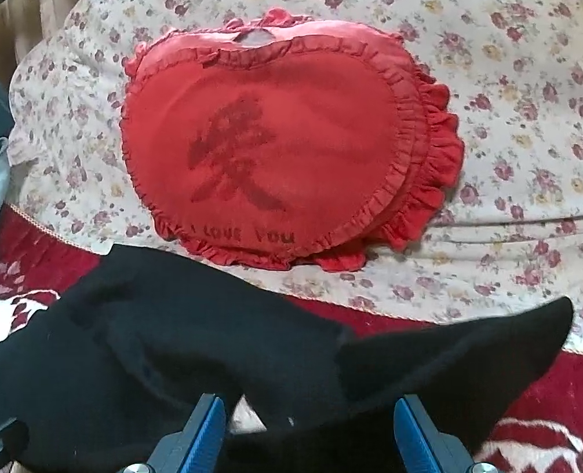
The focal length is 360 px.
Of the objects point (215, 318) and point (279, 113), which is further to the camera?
point (279, 113)

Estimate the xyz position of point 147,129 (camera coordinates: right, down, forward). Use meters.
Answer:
(-0.177, -0.140, 0.408)

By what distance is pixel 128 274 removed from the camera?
345 millimetres

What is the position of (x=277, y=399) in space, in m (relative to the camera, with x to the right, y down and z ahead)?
(-0.010, 0.107, 0.218)

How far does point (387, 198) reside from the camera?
0.377 metres

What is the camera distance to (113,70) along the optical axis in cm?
58.1

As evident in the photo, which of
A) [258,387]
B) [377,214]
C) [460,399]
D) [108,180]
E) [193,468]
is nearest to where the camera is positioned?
[193,468]

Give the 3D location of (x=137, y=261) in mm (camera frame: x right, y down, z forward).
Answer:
(-171, 23, 372)

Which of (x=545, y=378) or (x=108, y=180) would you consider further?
(x=108, y=180)

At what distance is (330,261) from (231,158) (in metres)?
0.173

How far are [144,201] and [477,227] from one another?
1.448 ft

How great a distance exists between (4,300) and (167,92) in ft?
1.146

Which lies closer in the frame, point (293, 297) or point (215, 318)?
point (215, 318)

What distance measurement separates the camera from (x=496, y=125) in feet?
1.380

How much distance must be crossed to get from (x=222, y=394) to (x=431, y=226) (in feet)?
1.085

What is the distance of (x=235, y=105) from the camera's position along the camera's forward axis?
1.208ft

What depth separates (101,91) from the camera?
587 mm

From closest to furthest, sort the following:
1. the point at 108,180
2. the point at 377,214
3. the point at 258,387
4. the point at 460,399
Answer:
the point at 460,399
the point at 258,387
the point at 377,214
the point at 108,180

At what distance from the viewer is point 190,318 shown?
0.960 ft

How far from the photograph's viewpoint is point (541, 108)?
0.411 m

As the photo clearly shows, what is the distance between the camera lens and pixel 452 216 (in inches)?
16.55

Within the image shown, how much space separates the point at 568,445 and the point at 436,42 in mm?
499

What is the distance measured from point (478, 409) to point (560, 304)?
88 mm
